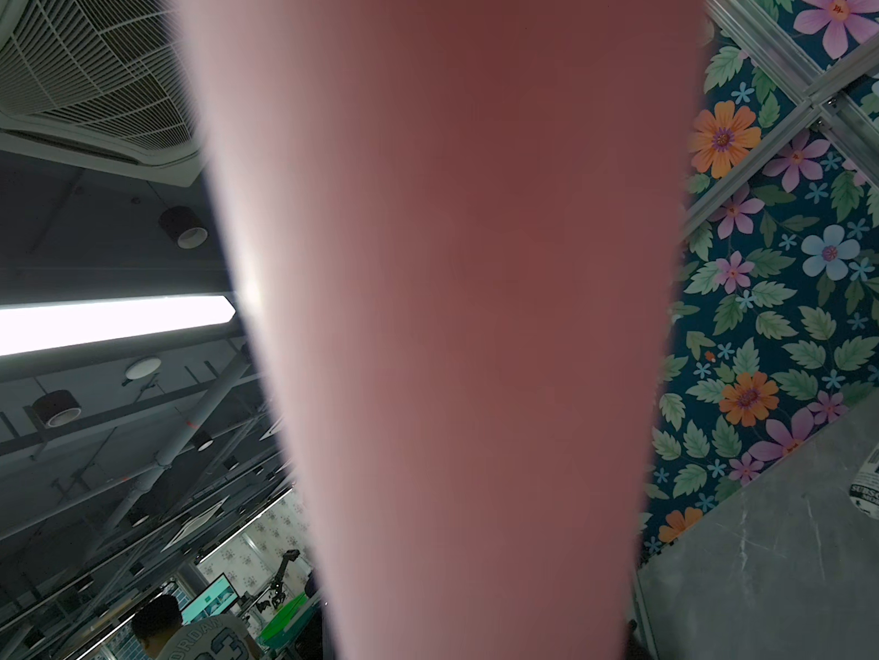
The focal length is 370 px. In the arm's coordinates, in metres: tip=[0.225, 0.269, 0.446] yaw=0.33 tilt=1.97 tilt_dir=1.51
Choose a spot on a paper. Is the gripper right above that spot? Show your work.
Paper: at (453, 285)
Where the gripper would land: below the picture
Gap right in the picture ≈ 0.030 m
Gap up in the picture ≈ -0.055 m (measured in the arm's xy plane; from this camera angle, the point appears above the landing spot)
Picture right, in the arm's axes = (cos(yaw), sin(yaw)) = (cos(0.33), sin(0.33)) = (0.946, 0.324)
Picture up, in the arm's axes = (-sin(yaw), cos(yaw)) = (-0.324, 0.946)
Move = gap right · picture right + gap up · picture up = 0.030 · (0.946, 0.324) + (-0.055) · (-0.324, 0.946) = (0.046, -0.042) m
Target = tip + move = (0.225, 0.269) + (0.046, -0.042) = (0.271, 0.227) m
Distance to move = √(0.046² + (-0.042)²) = 0.062 m
Lined up (within 0.02 m)? 0.062 ≥ 0.02, so no
